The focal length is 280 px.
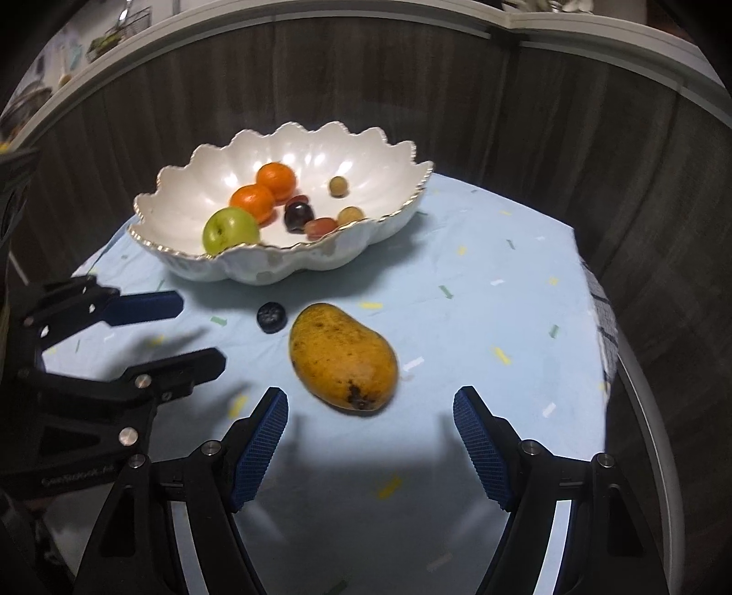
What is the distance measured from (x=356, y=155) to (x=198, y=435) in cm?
32.0

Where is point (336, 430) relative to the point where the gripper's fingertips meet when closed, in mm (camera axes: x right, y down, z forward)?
(-19, 25, 13)

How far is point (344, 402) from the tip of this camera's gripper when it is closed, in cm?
1.4

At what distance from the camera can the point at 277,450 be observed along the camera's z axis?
0.133 metres

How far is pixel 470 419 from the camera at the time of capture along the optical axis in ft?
0.315

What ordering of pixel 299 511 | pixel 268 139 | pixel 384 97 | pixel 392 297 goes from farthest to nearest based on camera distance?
pixel 384 97, pixel 268 139, pixel 392 297, pixel 299 511

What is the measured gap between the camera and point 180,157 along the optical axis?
0.417m

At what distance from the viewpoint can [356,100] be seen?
40.8cm

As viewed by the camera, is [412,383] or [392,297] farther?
[392,297]

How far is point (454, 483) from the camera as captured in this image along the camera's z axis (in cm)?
12.3

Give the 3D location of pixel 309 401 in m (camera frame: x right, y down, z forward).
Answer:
(-0.034, 0.049, 0.153)

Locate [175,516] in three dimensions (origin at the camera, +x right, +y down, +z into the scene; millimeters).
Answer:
(-107, 110, 97)

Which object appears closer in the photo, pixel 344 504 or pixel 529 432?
pixel 344 504

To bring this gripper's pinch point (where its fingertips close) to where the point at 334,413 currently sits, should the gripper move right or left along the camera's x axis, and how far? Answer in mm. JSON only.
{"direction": "left", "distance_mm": 20}

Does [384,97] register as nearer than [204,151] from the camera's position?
No

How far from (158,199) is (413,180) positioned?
253 millimetres

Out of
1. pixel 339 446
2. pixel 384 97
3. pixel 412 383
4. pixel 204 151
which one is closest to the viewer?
pixel 339 446

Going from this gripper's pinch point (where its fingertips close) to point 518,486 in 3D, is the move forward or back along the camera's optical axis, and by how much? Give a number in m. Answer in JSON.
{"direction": "back", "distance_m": 0.070}

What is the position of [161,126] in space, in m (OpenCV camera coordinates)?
(-0.415, -0.378, 0.349)

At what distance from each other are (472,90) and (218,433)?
2.097 feet

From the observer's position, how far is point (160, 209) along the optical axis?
0.693 ft

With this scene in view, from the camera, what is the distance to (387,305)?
20.1 cm

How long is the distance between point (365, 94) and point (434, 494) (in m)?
0.569

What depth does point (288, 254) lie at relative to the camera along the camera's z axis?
0.152m

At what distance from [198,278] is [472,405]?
0.182m

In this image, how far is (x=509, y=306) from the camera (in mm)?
203

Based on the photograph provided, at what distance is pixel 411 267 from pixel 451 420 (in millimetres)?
128
